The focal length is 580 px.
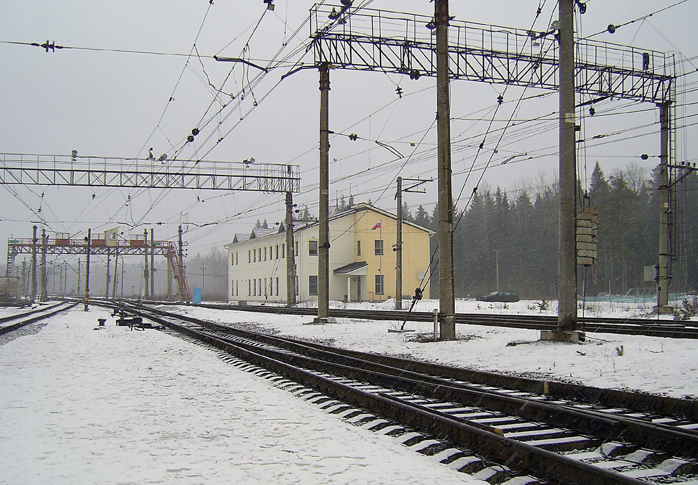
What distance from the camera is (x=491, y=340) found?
15422mm

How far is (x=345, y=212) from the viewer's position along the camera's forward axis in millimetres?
52531

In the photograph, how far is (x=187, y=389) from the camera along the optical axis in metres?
9.84

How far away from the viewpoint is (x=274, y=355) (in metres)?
14.0

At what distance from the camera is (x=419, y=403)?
8.32 m

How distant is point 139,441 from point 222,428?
38.6 inches

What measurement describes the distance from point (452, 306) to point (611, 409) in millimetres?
8392

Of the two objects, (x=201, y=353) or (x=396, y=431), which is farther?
(x=201, y=353)

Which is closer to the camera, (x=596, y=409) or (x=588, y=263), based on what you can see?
(x=596, y=409)

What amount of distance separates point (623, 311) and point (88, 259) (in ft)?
146

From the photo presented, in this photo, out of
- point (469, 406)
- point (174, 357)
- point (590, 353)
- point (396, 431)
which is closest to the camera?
point (396, 431)

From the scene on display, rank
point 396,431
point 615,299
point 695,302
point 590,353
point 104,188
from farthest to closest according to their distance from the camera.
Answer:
point 615,299, point 104,188, point 695,302, point 590,353, point 396,431

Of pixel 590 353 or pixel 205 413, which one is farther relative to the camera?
pixel 590 353

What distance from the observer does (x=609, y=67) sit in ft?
74.8

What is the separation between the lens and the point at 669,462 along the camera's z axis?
5270 millimetres

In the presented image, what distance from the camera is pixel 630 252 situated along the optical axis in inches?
2379

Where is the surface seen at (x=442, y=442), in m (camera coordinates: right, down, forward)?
(0.99, 2.12, 6.19)

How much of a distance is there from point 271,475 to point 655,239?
61.4m

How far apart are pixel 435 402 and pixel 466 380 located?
6.32 feet

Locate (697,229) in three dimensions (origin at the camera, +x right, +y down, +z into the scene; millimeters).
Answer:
(34939, -1255, 58500)

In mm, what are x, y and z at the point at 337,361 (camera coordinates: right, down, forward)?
(-269, 2682, 13141)

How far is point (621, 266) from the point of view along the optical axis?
62938 millimetres

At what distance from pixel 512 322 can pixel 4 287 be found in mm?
54609
